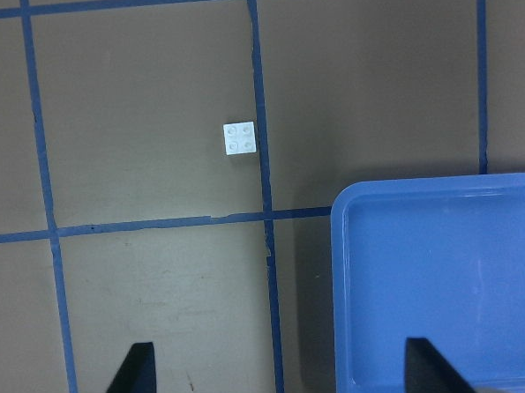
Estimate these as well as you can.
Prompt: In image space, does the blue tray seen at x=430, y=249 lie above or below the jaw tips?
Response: above

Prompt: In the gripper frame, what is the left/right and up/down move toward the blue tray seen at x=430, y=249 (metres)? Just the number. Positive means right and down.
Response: [0.19, 0.03]

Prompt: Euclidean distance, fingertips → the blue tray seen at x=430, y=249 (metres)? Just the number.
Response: 0.35

